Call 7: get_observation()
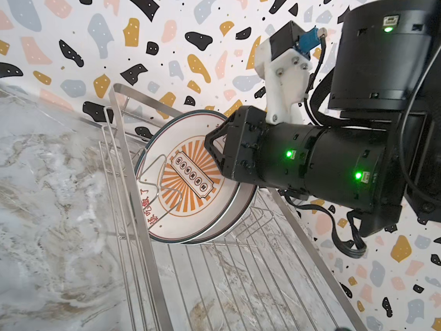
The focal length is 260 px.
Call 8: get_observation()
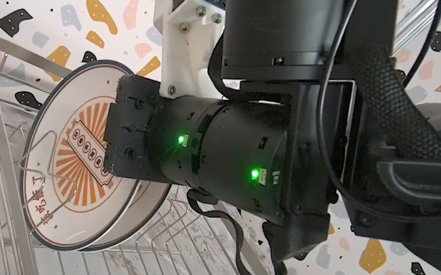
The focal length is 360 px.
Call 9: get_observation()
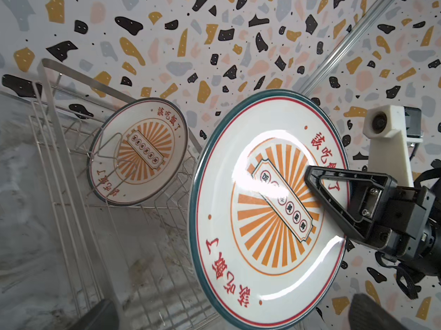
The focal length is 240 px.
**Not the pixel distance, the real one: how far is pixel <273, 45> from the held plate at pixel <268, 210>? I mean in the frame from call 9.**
Close to 60.3 cm.

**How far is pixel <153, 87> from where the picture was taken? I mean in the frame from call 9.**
The depth is 57.7 cm.

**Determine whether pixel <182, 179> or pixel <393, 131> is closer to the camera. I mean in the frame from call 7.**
It looks like pixel <393, 131> is nearer.

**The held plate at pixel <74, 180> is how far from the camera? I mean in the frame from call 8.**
Close to 32.1 cm.

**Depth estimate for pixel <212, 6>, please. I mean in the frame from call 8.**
It's roughly 25.6 cm from the lens.

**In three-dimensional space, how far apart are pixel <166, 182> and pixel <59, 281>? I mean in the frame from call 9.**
15.6 cm or so.

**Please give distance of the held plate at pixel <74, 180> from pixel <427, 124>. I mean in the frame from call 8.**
Straight line: 27.0 cm.

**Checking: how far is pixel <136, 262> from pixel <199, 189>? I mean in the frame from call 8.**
It comes to 26.6 cm.

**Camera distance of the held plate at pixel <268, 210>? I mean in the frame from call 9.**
19.0 cm from the camera.

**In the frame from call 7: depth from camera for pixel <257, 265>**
Roughly 46.8 cm.

